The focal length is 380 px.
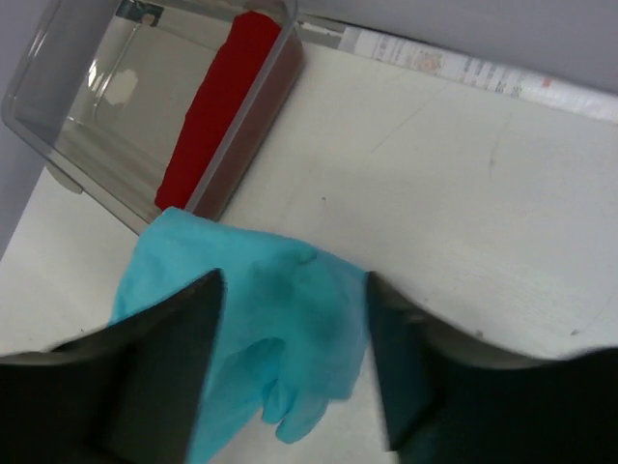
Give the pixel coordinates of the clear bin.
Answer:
(87, 106)

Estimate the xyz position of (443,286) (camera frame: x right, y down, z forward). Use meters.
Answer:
(0.131, 0.047, 0.367)

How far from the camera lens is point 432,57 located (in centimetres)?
41.0

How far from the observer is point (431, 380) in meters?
0.065

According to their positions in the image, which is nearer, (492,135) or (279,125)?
(492,135)

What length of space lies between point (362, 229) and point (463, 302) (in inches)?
4.88

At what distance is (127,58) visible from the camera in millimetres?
614

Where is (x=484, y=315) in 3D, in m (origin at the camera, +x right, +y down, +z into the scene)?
(0.162, 0.072, 0.348)

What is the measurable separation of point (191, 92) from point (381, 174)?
1.030 ft

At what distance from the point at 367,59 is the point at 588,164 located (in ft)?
0.835

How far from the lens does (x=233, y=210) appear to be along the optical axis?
1.583 ft

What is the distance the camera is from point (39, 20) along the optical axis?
0.587 m

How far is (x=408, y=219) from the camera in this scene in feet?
1.281

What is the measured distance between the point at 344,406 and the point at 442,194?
9.36 inches

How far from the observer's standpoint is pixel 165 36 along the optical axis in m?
0.584

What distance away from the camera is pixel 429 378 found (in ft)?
0.218

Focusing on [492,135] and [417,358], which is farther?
[492,135]

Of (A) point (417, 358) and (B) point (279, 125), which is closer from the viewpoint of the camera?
(A) point (417, 358)
